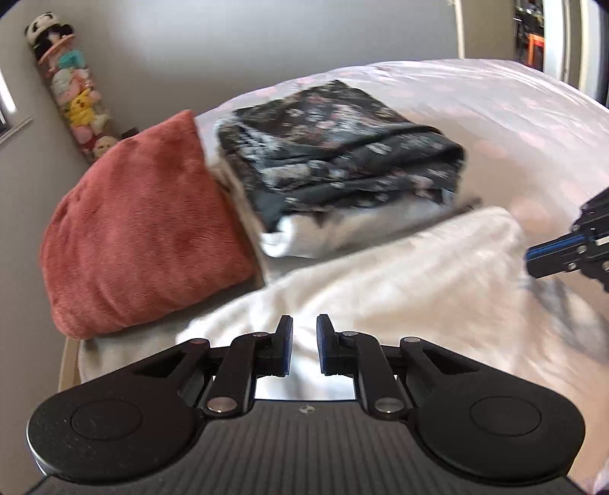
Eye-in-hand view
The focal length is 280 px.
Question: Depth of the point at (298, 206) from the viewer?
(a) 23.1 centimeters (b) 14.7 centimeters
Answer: a

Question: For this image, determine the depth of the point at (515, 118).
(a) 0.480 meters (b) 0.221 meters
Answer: a

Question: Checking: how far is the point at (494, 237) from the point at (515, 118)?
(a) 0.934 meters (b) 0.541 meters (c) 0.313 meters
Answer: b

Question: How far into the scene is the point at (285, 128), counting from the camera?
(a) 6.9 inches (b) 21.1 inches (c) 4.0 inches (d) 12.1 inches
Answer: d

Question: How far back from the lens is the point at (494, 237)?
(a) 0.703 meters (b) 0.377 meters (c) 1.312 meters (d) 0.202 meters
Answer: d

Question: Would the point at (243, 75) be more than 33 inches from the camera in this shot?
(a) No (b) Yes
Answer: b

